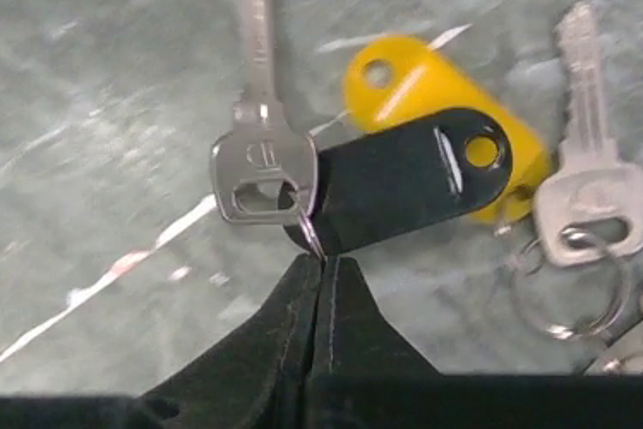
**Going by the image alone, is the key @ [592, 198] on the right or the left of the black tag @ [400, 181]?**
right

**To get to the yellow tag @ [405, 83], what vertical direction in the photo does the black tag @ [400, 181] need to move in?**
up

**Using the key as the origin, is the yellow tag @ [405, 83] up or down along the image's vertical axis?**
up

